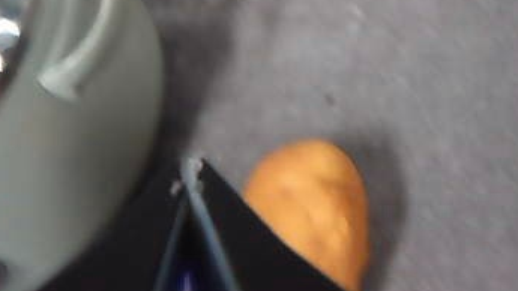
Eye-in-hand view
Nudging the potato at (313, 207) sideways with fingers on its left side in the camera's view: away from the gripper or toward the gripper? Away from the gripper
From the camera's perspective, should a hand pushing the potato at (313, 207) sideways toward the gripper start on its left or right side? Right
